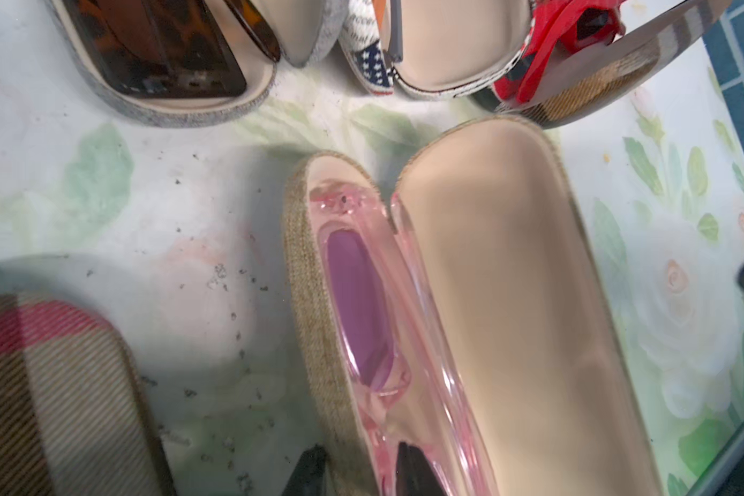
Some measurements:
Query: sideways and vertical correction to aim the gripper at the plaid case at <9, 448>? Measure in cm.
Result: 7 cm left, 2 cm up
